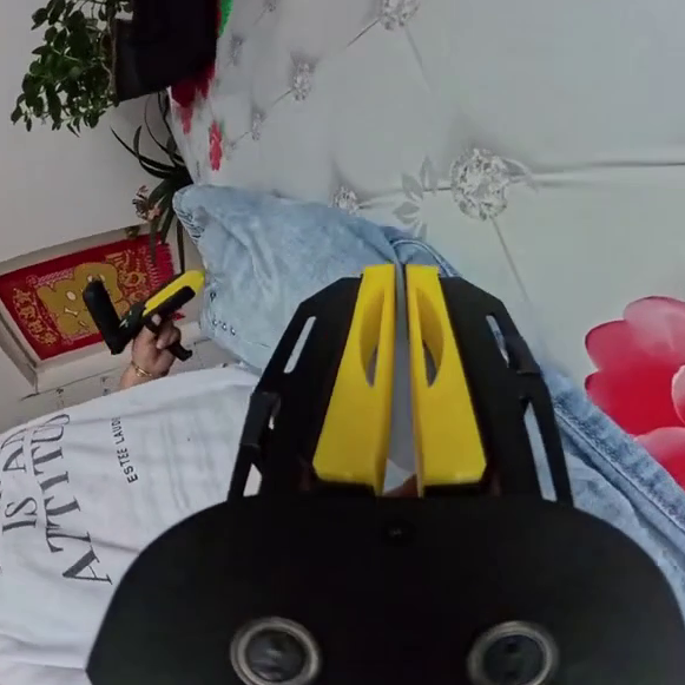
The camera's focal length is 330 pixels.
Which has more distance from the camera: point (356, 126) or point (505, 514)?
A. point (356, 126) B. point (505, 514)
A

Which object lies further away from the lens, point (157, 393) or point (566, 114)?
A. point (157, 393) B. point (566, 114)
A

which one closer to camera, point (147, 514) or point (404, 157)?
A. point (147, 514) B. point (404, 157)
B

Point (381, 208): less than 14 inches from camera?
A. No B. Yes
B

